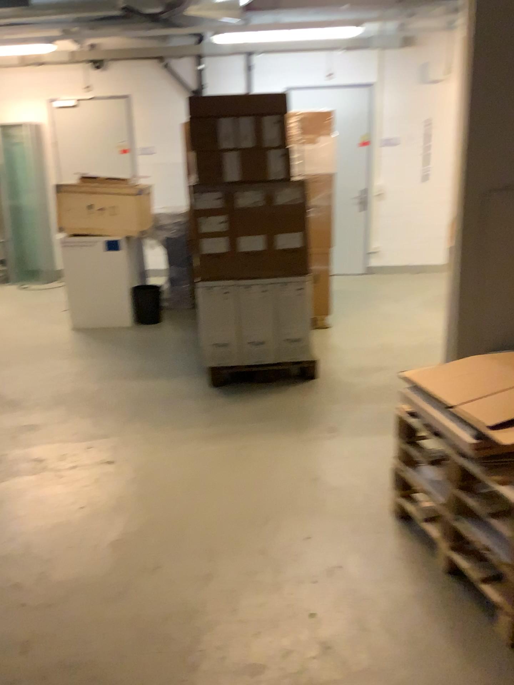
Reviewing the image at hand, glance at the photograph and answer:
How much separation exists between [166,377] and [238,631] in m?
2.45

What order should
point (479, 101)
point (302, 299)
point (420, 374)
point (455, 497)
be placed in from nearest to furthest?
1. point (455, 497)
2. point (420, 374)
3. point (479, 101)
4. point (302, 299)

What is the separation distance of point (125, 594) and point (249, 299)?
2.17 metres

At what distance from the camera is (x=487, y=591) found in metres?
1.97

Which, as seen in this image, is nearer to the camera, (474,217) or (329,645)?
(329,645)

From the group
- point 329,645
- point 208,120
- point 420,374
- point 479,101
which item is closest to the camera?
point 329,645

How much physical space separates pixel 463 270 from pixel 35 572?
2471mm

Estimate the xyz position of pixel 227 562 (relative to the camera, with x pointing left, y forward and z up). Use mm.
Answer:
(113, 2273, -906)

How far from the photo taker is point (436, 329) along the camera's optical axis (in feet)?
16.0

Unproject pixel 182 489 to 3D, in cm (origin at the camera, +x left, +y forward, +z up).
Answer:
(36, 278, -76)

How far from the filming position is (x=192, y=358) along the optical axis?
4586 millimetres

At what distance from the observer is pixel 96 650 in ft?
6.16

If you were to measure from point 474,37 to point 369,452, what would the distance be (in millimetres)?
2150

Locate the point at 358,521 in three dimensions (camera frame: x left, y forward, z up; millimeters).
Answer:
(-448, 2482, -814)

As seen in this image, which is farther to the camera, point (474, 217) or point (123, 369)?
point (123, 369)

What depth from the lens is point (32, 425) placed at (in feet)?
11.5

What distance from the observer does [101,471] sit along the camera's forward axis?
2.96 m

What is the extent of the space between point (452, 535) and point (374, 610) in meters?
0.42

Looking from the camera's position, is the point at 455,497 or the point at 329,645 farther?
the point at 455,497

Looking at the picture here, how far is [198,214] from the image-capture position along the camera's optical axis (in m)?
3.71

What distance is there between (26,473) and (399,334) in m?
3.16

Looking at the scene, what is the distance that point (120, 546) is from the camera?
7.84 ft

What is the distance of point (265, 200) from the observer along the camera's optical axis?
3.72m
